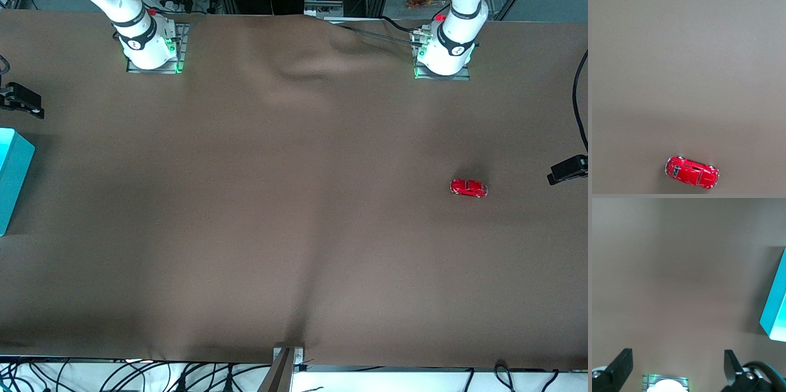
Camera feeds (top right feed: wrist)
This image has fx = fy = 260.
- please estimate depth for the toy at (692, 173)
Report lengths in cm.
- 52.4 centimetres.
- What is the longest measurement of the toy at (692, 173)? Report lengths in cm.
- 11.2 centimetres.
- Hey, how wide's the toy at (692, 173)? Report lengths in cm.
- 4.7 centimetres.
